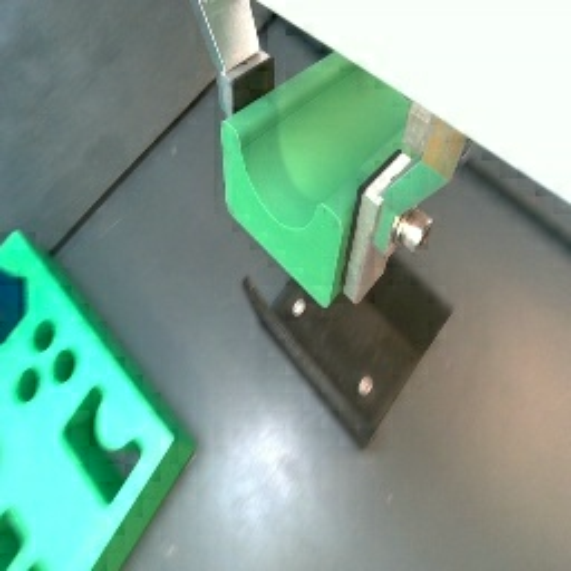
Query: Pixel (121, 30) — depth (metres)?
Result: Approximately 0.360 metres.
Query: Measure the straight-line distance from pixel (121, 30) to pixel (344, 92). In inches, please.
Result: I get 12.0 inches.
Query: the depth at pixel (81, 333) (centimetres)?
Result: Looks like 28.8 centimetres.
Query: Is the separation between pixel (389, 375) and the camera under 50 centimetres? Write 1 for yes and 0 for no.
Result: 1
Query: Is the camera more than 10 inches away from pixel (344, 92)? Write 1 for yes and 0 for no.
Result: 0
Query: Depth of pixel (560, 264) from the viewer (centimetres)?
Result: About 30.2 centimetres.
